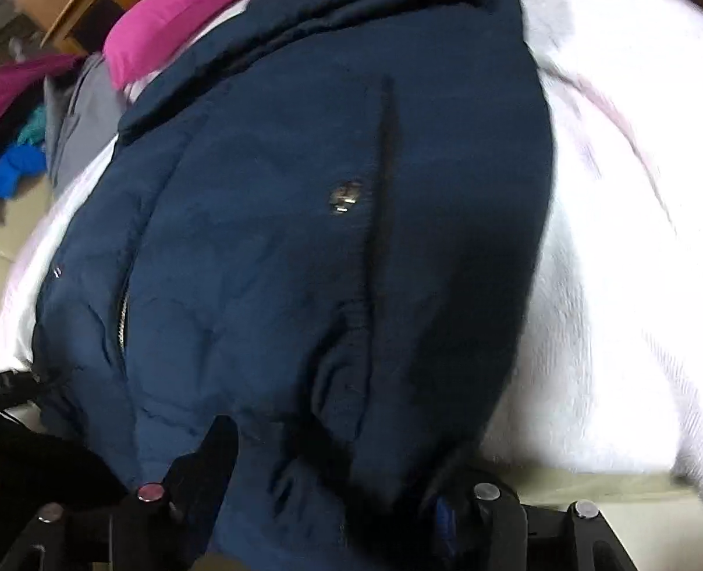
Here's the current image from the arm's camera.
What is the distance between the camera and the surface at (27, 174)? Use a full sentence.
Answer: Looking through the camera, the surface at (27, 174) is about 578 mm away.
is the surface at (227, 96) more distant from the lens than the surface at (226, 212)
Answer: Yep.
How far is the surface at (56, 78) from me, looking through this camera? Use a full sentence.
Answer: The surface at (56, 78) is at a depth of 645 mm.
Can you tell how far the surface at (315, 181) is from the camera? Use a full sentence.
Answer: The distance from the camera to the surface at (315, 181) is 147 mm.
